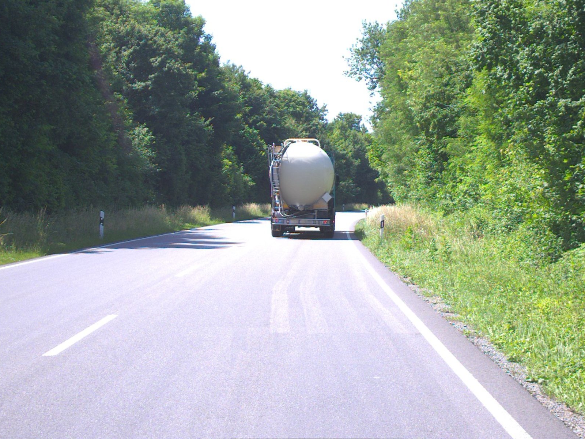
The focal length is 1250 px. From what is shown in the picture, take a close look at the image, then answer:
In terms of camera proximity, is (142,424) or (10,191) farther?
(10,191)

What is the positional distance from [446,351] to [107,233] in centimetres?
3115

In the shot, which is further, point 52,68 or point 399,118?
point 399,118

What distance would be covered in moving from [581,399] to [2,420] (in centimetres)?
444

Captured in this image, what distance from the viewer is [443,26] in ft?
218

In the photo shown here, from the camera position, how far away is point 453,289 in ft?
68.9

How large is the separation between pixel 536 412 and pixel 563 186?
20.9 meters

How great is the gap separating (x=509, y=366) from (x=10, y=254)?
19431 mm

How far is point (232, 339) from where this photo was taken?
1355 cm

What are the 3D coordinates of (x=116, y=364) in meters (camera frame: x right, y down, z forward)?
(-1.60, 1.31, 11.46)

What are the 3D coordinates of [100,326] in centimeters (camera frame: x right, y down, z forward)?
(-224, 124, 1466)

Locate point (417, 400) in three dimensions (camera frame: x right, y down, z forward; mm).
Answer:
(954, 1371, 9541)

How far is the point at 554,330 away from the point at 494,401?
203 inches

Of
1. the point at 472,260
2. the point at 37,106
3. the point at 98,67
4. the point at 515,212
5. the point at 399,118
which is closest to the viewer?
the point at 472,260

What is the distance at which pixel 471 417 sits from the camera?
28.7ft

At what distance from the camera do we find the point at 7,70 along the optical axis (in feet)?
133

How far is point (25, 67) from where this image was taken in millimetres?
43202

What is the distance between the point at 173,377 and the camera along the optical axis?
10.6 meters

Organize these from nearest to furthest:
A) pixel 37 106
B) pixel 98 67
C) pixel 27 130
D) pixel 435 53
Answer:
pixel 27 130 → pixel 37 106 → pixel 98 67 → pixel 435 53

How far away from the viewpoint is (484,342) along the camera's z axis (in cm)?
1403

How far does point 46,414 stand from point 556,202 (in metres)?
20.8

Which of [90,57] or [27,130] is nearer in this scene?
[27,130]

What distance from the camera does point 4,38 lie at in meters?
42.8
